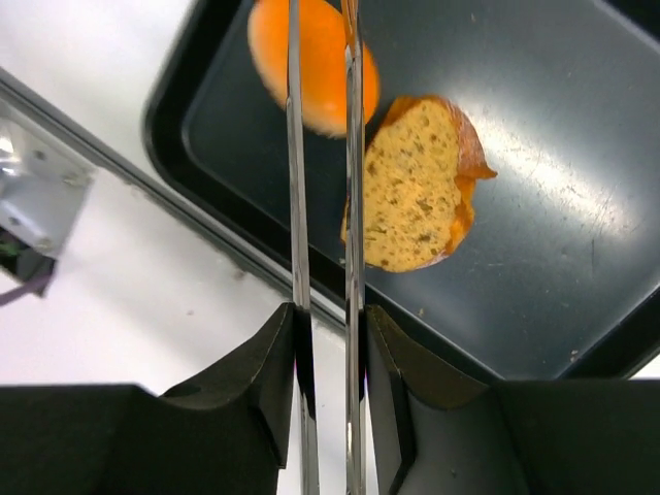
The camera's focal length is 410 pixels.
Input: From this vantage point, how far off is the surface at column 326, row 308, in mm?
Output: ~289 millimetres
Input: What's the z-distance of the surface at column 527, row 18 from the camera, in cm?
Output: ~22.2 centimetres
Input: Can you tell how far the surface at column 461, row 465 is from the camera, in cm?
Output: ~5.0 centimetres
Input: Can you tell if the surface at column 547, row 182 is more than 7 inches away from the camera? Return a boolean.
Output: True
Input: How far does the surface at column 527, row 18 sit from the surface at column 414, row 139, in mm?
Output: ~91 millimetres
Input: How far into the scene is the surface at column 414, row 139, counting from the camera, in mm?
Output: ~227 millimetres
